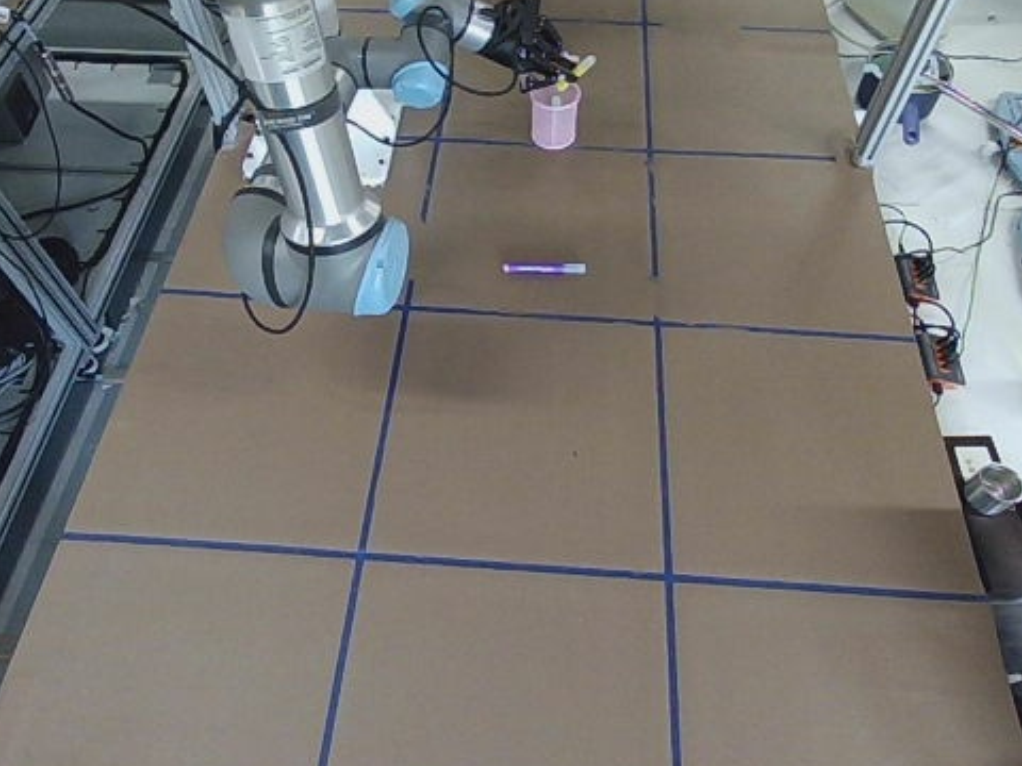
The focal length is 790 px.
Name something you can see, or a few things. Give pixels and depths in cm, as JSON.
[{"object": "purple highlighter pen", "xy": [514, 267], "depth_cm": 129.3}, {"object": "purple handled pan", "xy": [922, 103], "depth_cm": 161.4}, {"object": "orange terminal block", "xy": [937, 347], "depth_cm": 129.1}, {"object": "small metal cup", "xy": [993, 490], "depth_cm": 109.0}]
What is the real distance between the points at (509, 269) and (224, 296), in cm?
46.2
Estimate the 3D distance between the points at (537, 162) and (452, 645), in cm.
86.2
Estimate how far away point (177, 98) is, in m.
2.635
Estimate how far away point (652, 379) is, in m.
1.180
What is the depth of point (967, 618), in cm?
97.7
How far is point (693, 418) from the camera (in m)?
1.146
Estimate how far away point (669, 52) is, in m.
1.647
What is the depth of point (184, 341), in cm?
121.8
